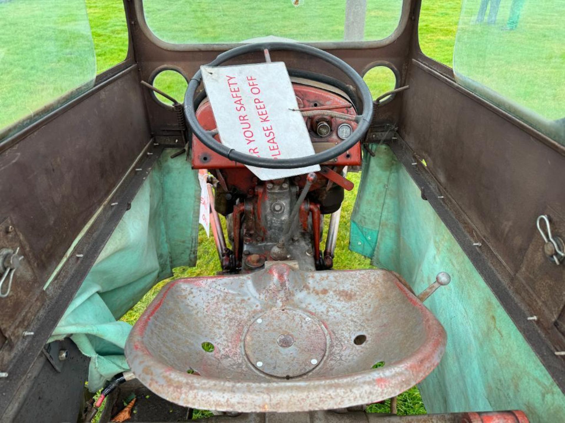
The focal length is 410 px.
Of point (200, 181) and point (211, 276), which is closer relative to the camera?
point (211, 276)

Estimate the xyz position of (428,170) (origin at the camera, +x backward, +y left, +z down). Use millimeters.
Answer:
(-1889, -671, -187)

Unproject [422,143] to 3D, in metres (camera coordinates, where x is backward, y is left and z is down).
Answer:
(-1.99, -0.68, -0.33)

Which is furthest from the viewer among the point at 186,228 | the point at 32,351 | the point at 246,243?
the point at 186,228

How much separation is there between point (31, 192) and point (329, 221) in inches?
74.7

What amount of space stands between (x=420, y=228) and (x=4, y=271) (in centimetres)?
166

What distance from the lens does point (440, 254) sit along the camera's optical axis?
168 cm

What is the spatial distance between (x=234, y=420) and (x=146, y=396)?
0.70 metres

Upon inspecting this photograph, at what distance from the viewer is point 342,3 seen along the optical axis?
2.04 metres

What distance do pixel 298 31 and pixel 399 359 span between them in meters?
1.71

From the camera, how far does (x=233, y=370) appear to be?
1.15m

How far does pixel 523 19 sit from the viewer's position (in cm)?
123

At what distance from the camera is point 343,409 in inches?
44.4

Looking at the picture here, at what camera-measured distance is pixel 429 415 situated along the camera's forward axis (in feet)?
3.34

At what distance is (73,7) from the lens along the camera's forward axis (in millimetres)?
1543

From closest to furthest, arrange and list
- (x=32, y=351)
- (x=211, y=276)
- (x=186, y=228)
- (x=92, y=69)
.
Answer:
1. (x=32, y=351)
2. (x=211, y=276)
3. (x=92, y=69)
4. (x=186, y=228)

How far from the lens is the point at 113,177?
176 cm

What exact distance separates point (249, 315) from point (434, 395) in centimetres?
94

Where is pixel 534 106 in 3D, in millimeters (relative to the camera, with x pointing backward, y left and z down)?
(-1156, -707, -295)

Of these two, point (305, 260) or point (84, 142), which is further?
point (305, 260)

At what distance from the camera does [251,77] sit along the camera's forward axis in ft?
4.98

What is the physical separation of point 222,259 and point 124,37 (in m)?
1.23

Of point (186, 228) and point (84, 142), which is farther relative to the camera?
point (186, 228)
